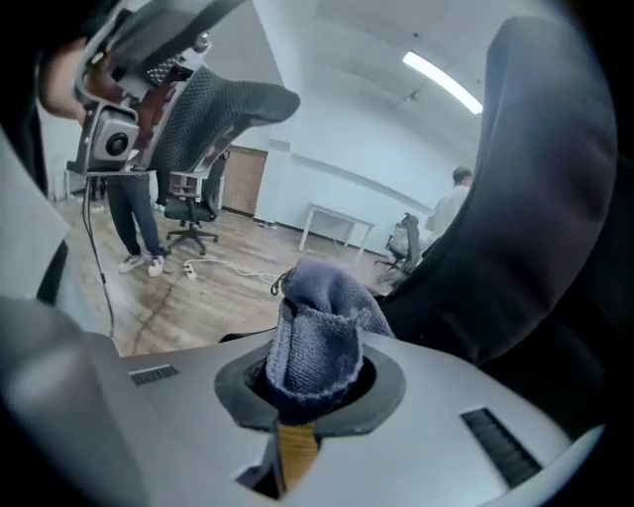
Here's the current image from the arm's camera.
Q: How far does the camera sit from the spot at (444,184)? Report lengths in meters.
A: 2.474 m
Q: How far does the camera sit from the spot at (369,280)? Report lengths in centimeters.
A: 212.2 cm
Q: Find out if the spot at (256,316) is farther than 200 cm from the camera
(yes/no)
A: No
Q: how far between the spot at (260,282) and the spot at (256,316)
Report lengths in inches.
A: 15.9 in
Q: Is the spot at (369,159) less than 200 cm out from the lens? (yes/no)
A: No
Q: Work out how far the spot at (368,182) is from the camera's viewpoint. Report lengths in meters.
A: 2.672 m
